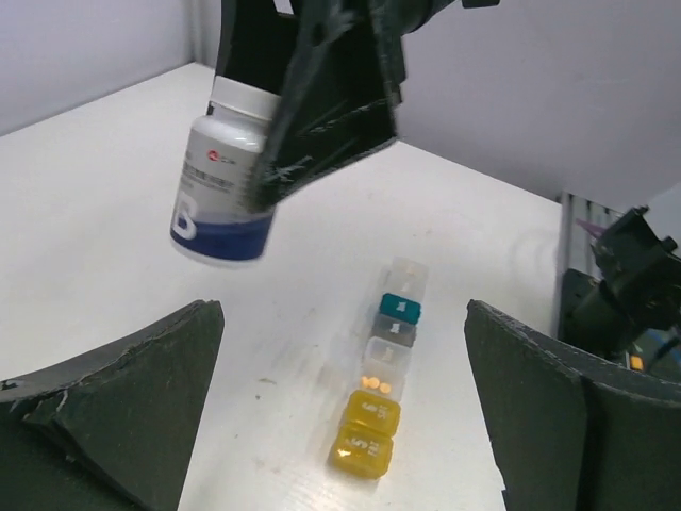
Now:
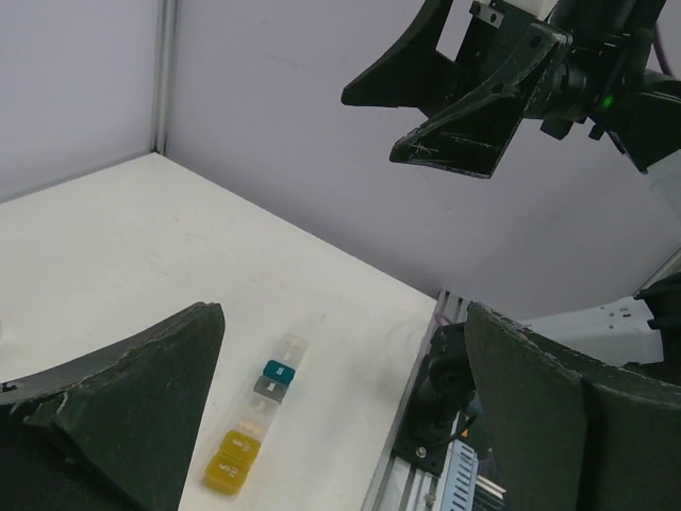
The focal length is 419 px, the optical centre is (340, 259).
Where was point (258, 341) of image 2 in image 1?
[360, 271]
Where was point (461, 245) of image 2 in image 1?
[595, 127]
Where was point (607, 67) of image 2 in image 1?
moved
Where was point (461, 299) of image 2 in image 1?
[589, 202]
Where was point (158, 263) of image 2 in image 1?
hidden
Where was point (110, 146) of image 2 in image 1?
[136, 62]
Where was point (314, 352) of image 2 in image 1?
[433, 280]
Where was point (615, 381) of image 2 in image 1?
on the gripper
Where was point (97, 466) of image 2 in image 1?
on the gripper
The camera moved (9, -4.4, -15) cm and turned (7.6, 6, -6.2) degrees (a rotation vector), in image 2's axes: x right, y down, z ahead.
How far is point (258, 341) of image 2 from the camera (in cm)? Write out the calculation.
Match in image 1: (360, 271)
Lens distortion: small
With the camera's turn undone = (360, 271) rotated by (-7.6, -6, 6.2) degrees = (312, 327)
Parallax in x = 312 - 258 = 54 px
Pixels from centre = 312 - 340 = -28 px
Depth = (focal length * move right - pixels from centre * move ahead) / parallax = (419 * 9 - (-28) * (-15)) / 54 = (3771 - 420) / 54 = 3351 / 54 = 62.1 cm
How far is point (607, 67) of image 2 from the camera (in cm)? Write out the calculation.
Match in image 1: it moved, so can't triangulate
Depth ≈ 32.2 cm
